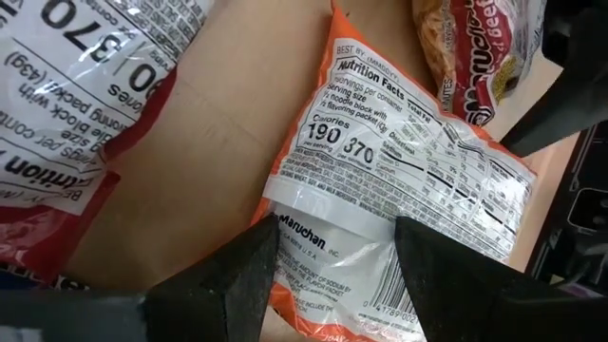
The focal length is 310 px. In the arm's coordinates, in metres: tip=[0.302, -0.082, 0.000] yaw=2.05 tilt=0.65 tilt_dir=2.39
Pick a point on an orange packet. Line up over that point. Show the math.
Orange packet: at (399, 209)
Where the gripper would land: (335, 227)
Offset right in the picture ≈ 0.014 m
Offset up in the picture ≈ 0.009 m
Picture right, in the arm's axes = (cos(yaw), sin(yaw)) = (cos(2.05), sin(2.05)) = (-0.461, 0.887)
Picture up, in the arm's axes = (-sin(yaw), cos(yaw)) = (-0.887, -0.461)
Move = offset right × picture right + offset up × picture up = 0.014 × (-0.461, 0.887) + 0.009 × (-0.887, -0.461) = (-0.014, 0.008) m
New position = tip + move = (0.302, -0.082) + (-0.014, 0.008) = (0.288, -0.074) m
Distance to move = √((-0.014)² + 0.008²) = 0.016 m
Lined up before moving (within 0.02 m)? 0.016 < 0.02, so yes
